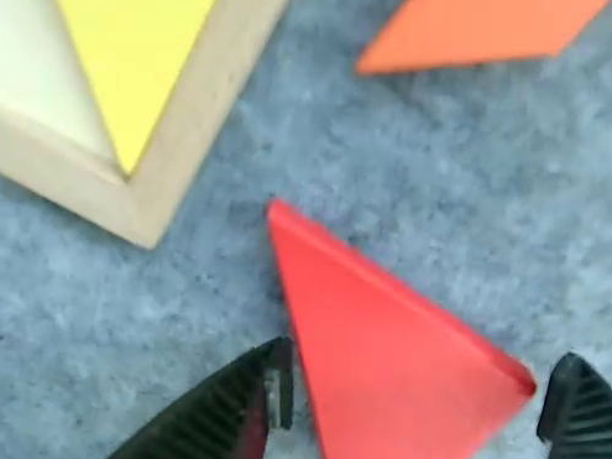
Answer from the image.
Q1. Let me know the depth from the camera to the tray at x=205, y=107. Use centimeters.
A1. 9.9 cm

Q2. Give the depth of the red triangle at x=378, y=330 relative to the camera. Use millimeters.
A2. 109 mm

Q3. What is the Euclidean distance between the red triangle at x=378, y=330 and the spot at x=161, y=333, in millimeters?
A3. 50 mm

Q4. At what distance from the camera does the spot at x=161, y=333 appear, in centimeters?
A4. 12.5 cm

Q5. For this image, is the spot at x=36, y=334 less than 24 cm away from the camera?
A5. yes

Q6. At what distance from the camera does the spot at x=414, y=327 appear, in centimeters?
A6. 10.8 cm

